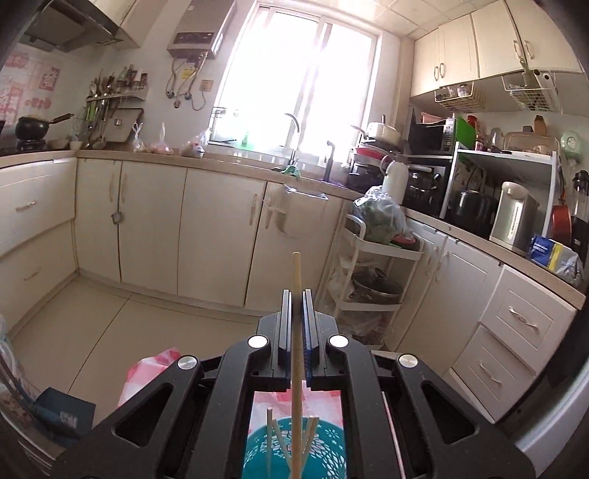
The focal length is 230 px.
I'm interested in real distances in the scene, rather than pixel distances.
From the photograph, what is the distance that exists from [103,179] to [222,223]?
2.293 feet

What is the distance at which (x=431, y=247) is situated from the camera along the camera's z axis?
2.920ft

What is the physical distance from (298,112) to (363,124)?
495 millimetres

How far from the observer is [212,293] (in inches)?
43.62

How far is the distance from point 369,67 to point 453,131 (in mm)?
955

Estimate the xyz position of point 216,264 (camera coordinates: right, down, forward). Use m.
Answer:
(-0.374, 0.120, 1.060)

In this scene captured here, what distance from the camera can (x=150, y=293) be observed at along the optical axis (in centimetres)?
105.2

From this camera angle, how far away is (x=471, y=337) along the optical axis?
574mm

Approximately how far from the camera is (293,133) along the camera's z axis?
147.1 centimetres

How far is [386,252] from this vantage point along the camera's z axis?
87.9cm

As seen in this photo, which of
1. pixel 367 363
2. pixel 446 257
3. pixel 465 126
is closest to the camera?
pixel 367 363

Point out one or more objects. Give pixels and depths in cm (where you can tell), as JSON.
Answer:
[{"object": "white trolley", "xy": [372, 280], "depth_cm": 102.9}, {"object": "teal perforated basket", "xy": [258, 453]}, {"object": "window", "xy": [295, 92]}, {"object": "wooden chopstick", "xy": [296, 273]}]

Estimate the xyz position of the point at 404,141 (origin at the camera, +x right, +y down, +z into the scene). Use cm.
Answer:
(70.1, -61.8, 121.3)

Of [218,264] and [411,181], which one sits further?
[411,181]

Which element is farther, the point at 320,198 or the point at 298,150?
the point at 298,150

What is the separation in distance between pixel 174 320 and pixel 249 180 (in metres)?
0.793

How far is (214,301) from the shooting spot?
1.126 m

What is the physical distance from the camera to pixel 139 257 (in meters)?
0.979
